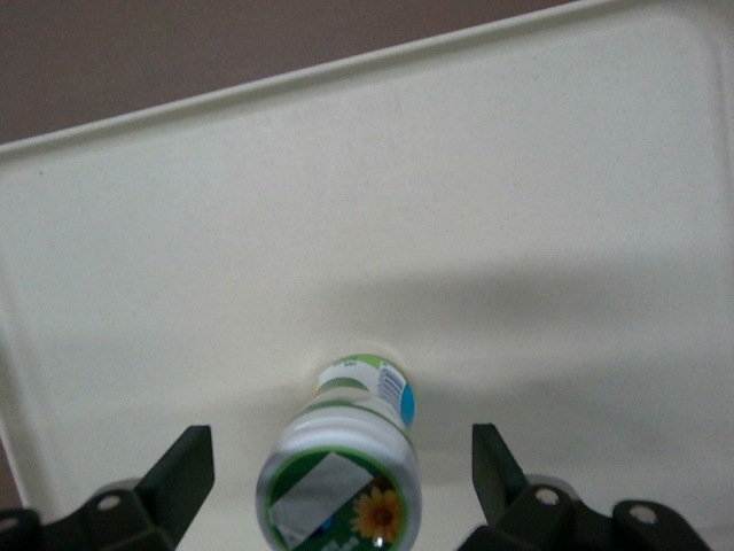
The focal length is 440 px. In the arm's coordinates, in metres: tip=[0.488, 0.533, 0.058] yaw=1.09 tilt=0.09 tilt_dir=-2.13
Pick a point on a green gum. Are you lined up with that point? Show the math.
Green gum: pixel (344, 476)
Going straight down, the gripper lands at: (344, 428)
Offset right in the picture ≈ 0.003 m
Offset up in the picture ≈ -0.005 m
Picture right, in the arm's axes = (cos(yaw), sin(yaw)) = (cos(1.09), sin(1.09)) = (0.462, 0.887)
Picture up, in the arm's axes = (-sin(yaw), cos(yaw)) = (-0.887, 0.462)
Move = offset right × picture right + offset up × picture up = 0.003 × (0.462, 0.887) + (-0.005) × (-0.887, 0.462) = (0.006, 0.000) m
Goal = tip + move = (0.488, 0.533) + (0.006, 0.000) = (0.494, 0.533) m
Distance to move = √(0.006² + 0.000²) = 0.006 m
Lined up (within 0.02 m)? 0.006 < 0.02, so yes
